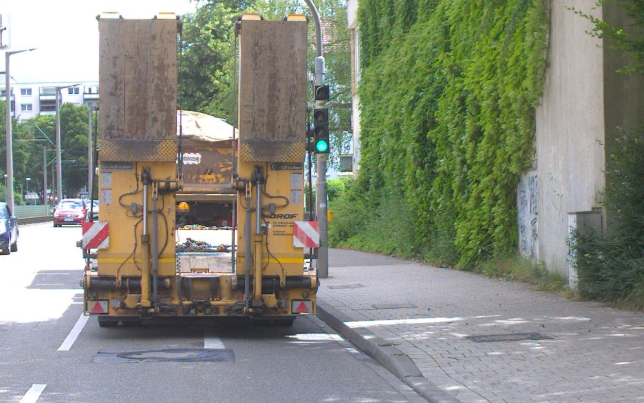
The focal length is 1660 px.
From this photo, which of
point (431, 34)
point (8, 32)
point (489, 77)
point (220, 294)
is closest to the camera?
point (220, 294)

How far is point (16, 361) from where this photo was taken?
15792mm

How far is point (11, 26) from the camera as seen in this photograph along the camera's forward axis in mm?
47427

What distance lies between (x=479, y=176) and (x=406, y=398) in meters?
16.8

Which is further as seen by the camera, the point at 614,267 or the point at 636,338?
the point at 614,267

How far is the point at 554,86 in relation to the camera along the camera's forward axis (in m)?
24.4

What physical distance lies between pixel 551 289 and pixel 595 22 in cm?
395

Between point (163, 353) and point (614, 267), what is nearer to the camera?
point (163, 353)

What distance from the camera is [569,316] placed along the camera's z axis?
753 inches

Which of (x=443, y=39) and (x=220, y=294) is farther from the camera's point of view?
(x=443, y=39)

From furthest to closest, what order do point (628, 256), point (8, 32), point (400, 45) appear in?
point (8, 32), point (400, 45), point (628, 256)

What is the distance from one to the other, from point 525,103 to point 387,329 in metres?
8.65

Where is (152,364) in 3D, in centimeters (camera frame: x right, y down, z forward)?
(-160, 152, 1554)

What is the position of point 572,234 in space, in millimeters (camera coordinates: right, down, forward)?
(3589, 469, 23899)

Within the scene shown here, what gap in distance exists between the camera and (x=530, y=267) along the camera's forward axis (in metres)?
26.4

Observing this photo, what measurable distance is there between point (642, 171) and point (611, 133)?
4.15 ft

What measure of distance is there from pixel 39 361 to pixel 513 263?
13.0 m

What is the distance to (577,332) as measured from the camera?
1691 centimetres

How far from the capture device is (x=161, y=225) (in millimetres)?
17300

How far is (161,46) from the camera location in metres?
17.2

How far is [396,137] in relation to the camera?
42.7m

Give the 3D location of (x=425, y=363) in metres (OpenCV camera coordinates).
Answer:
(0.91, 1.42, 14.71)

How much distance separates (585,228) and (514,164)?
4410mm
